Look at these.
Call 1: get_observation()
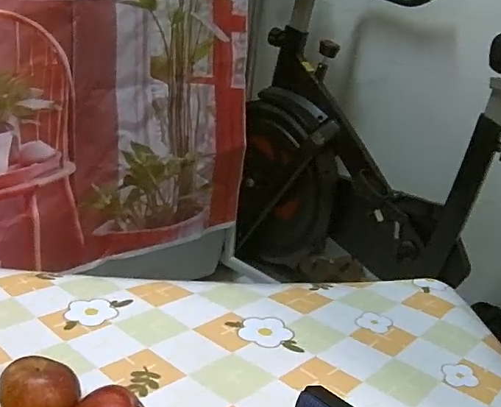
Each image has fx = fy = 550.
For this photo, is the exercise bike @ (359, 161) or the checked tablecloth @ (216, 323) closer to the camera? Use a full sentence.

From the camera's viewpoint, the closer of the exercise bike @ (359, 161) and the checked tablecloth @ (216, 323) is the checked tablecloth.

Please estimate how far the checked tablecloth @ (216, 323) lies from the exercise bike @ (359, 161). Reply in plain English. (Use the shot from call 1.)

Straight-line distance, the checked tablecloth @ (216, 323) to the exercise bike @ (359, 161): 89 cm.

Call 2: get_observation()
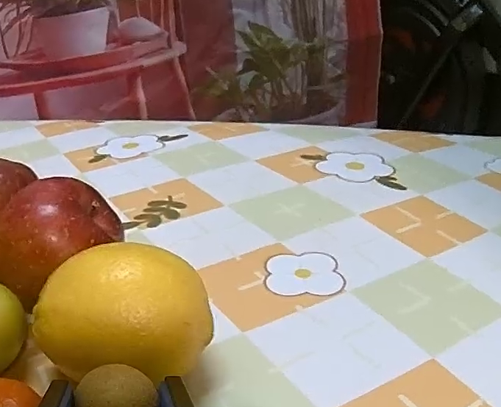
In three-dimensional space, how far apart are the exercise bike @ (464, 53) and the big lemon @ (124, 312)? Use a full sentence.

The vector from the exercise bike @ (464, 53) to the big lemon @ (124, 312) has a length of 119 cm.

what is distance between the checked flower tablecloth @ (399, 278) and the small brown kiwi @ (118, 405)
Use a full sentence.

The 3D distance between the checked flower tablecloth @ (399, 278) and the small brown kiwi @ (118, 405) comes to 17 cm.

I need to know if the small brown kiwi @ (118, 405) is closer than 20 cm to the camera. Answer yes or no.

Yes.

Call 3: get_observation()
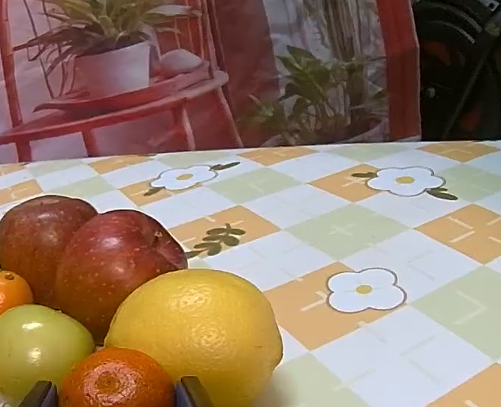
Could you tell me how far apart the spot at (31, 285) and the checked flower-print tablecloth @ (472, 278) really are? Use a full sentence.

The spot at (31, 285) and the checked flower-print tablecloth @ (472, 278) sit about 22 cm from each other.

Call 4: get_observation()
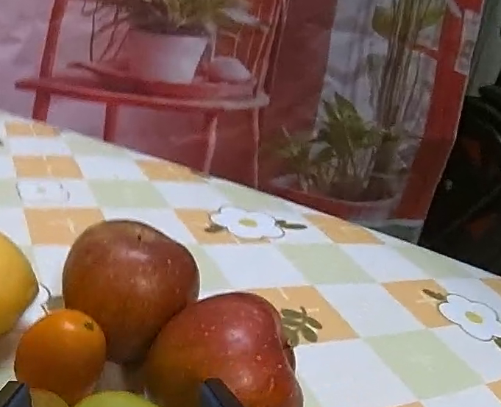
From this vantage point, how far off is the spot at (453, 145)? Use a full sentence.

The camera's distance to the spot at (453, 145) comes out to 132 cm.

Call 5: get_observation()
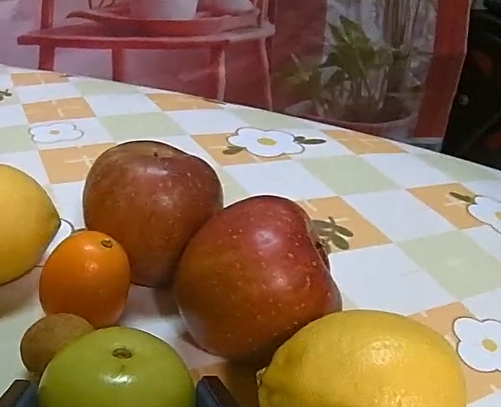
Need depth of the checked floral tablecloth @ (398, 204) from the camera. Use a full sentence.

Along the camera's viewing axis, the checked floral tablecloth @ (398, 204) is 34 cm out.

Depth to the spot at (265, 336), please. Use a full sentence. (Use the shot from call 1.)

From where the picture was taken, the spot at (265, 336) is about 54 cm away.

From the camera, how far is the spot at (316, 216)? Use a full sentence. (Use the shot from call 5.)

The camera's distance to the spot at (316, 216) comes out to 32 cm.

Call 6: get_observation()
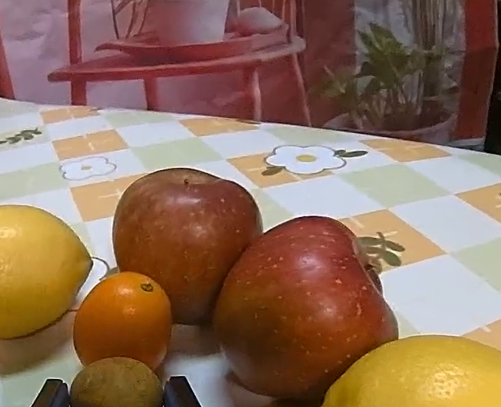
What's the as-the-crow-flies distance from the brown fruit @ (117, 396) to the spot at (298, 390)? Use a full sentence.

The distance of the brown fruit @ (117, 396) from the spot at (298, 390) is about 6 cm.

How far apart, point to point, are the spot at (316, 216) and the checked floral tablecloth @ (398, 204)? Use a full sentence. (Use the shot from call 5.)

Going straight from the spot at (316, 216) to the checked floral tablecloth @ (398, 204) covers 6 cm.

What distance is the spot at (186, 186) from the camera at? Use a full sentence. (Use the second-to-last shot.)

The camera is separated from the spot at (186, 186) by 22 cm.

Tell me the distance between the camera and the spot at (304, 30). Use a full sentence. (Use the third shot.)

The depth at the spot at (304, 30) is 112 cm.

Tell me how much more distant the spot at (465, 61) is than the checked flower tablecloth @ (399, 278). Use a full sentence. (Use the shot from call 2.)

The distance from the camera to the spot at (465, 61) exceeds that to the checked flower tablecloth @ (399, 278) by 90 cm.

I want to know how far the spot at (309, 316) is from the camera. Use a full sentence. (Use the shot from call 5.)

The depth at the spot at (309, 316) is 18 cm.

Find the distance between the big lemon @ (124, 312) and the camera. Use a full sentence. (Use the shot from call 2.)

Relative to the camera, the big lemon @ (124, 312) sits at a depth of 17 cm.

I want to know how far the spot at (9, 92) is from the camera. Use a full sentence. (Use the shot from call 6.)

Along the camera's viewing axis, the spot at (9, 92) is 82 cm out.

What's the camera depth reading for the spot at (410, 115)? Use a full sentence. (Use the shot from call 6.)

Relative to the camera, the spot at (410, 115) sits at a depth of 115 cm.

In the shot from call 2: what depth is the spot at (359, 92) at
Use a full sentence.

The range from the camera to the spot at (359, 92) is 130 cm.

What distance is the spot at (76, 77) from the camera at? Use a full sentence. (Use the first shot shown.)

The camera's distance to the spot at (76, 77) comes out to 108 cm.

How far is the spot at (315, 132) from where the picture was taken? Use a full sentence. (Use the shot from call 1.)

The distance between the lens and the spot at (315, 132) is 141 cm.

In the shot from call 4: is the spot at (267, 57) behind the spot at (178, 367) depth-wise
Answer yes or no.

Yes.

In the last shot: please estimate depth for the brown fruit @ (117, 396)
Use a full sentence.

The brown fruit @ (117, 396) appears at a camera distance of 13 cm.

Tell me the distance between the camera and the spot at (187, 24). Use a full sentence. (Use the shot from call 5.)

The depth at the spot at (187, 24) is 93 cm.

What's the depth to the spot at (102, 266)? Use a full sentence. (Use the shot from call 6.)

The spot at (102, 266) has a depth from the camera of 27 cm.

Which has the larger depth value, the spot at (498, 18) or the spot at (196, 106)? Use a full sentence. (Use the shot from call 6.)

When the spot at (498, 18) and the spot at (196, 106) are compared by camera distance, the farther is the spot at (498, 18).

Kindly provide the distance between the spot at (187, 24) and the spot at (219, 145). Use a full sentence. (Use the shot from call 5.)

The vector from the spot at (187, 24) to the spot at (219, 145) has a length of 61 cm.

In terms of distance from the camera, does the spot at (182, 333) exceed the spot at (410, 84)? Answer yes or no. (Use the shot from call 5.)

No.

